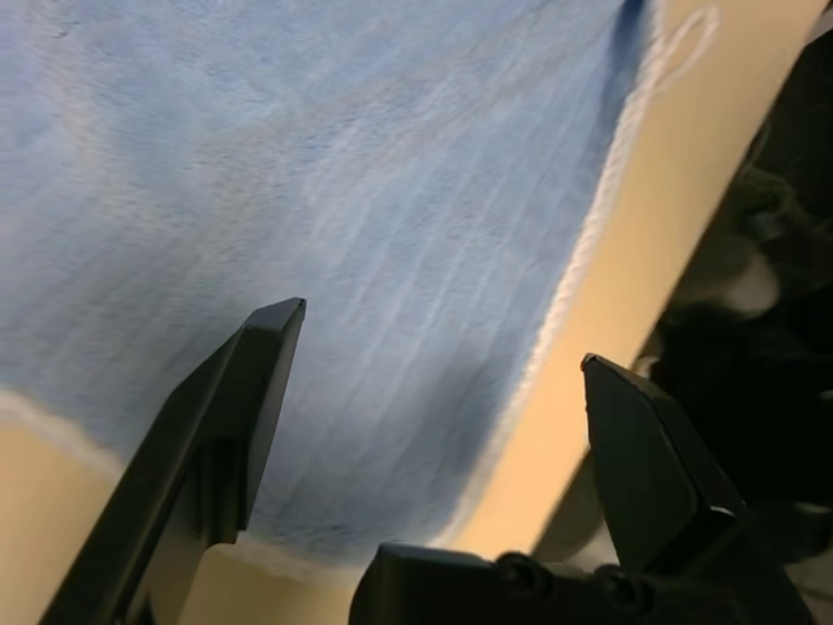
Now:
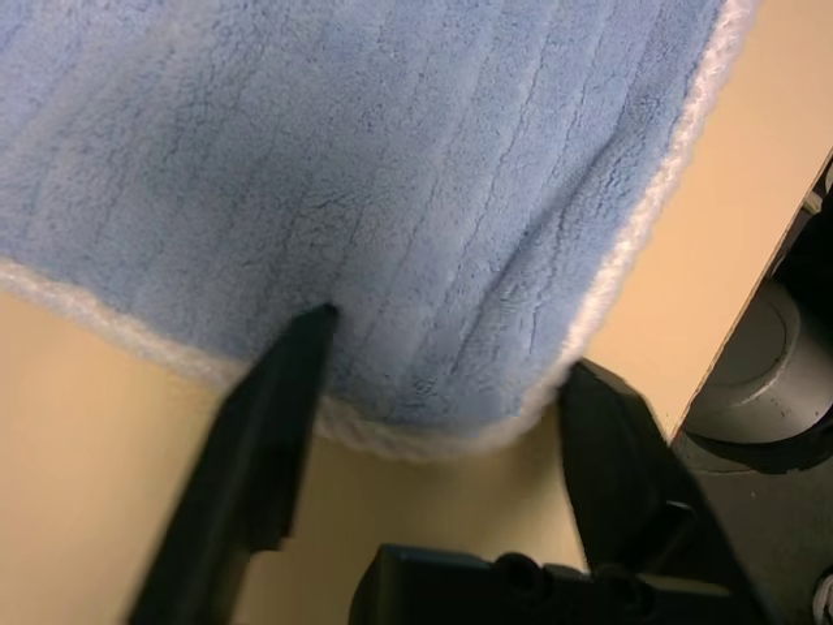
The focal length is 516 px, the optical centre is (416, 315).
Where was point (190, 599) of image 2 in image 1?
on the gripper
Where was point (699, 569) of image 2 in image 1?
on the gripper
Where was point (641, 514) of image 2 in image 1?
on the gripper
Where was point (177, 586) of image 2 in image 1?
on the gripper
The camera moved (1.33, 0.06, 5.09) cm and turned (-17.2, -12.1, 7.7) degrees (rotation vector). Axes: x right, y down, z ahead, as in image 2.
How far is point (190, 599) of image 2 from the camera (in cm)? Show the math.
Same point in image 1: it moves with the camera, so can't triangulate
Depth by eye ≈ 6.3 cm
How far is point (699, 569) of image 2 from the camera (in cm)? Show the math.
Same point in image 1: it moves with the camera, so can't triangulate
Depth by eye ≈ 8.2 cm
